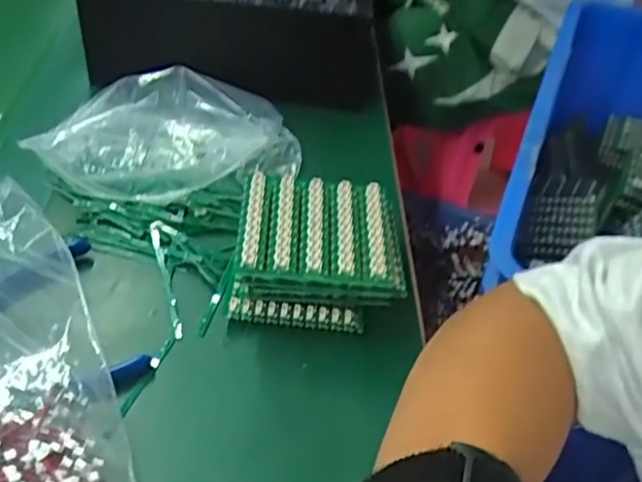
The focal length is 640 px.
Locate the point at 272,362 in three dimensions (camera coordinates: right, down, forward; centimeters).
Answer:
(-2.8, 6.9, 36.5)

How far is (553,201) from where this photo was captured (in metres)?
0.744

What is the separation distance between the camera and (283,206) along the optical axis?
0.386 metres

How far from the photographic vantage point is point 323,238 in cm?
37.2

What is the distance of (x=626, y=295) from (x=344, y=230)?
15.4 centimetres

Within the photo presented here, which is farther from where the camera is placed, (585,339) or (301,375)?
(301,375)

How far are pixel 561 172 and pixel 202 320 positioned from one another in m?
0.681

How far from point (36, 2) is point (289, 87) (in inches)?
16.38

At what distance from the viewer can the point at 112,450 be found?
29.6cm

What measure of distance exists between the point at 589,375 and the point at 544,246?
1.463 ft

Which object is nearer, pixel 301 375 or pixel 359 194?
pixel 301 375

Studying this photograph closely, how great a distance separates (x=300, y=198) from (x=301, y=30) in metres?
0.281

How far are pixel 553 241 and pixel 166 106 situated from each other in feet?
1.523

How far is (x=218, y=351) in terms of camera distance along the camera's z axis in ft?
1.206

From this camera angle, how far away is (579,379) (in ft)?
0.971

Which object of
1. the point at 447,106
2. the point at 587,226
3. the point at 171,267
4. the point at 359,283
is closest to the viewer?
the point at 359,283

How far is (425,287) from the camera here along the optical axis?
3.057 feet

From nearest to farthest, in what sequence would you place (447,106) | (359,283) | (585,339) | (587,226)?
(585,339) → (359,283) → (587,226) → (447,106)

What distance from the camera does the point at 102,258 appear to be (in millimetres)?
411

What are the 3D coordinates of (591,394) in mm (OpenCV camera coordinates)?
(126, 71, 297)

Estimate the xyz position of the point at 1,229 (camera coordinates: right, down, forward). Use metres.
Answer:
(-0.174, -0.006, 0.348)

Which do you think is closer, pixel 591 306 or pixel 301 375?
pixel 591 306

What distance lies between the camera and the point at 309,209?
0.388 metres
